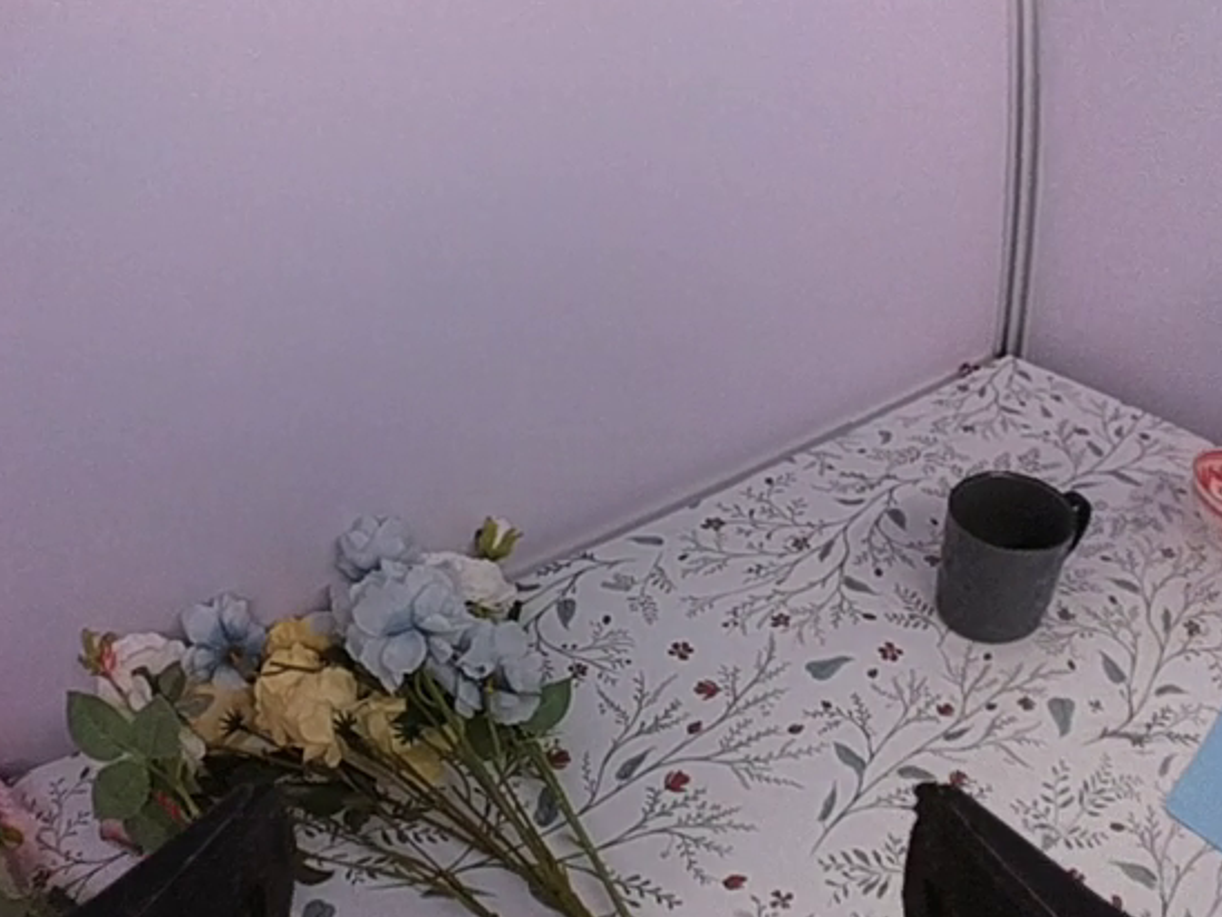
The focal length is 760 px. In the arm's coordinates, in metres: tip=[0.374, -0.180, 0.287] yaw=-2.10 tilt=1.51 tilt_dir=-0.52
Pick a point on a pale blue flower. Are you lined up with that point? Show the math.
Pale blue flower: at (226, 634)
Where the gripper would land if lowered straight down: below the image
Error right in the image ≈ -0.271 m
Error up in the image ≈ 0.285 m
Image right, in the arm's axes = (cos(yaw), sin(yaw)) = (cos(-2.10), sin(-2.10)) = (-0.505, -0.863)
Image up, in the arm's axes = (-sin(yaw), cos(yaw)) = (0.863, -0.505)
Move = error right · image right + error up · image up = -0.271 · (-0.505, -0.863) + 0.285 · (0.863, -0.505) = (0.383, 0.090) m
Goal = tip + move = (0.374, -0.180) + (0.383, 0.090) = (0.757, -0.090) m
Length of the move = √(0.383² + 0.090²) = 0.393 m
Lined up (within 0.02 m)? 0.393 ≥ 0.02, so no
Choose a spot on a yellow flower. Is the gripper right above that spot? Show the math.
Yellow flower: at (299, 695)
Where the gripper would land if lowered straight down: below the image
Error right in the image ≈ -0.201 m
Error up in the image ≈ 0.236 m
Image right, in the arm's axes = (cos(yaw), sin(yaw)) = (cos(-2.10), sin(-2.10)) = (-0.505, -0.863)
Image up, in the arm's axes = (-sin(yaw), cos(yaw)) = (0.863, -0.505)
Move = error right · image right + error up · image up = -0.201 · (-0.505, -0.863) + 0.236 · (0.863, -0.505) = (0.305, 0.054) m
Goal = tip + move = (0.374, -0.180) + (0.305, 0.054) = (0.679, -0.126) m
Length of the move = √(0.305² + 0.054²) = 0.310 m
Lined up (within 0.02 m)? 0.310 ≥ 0.02, so no
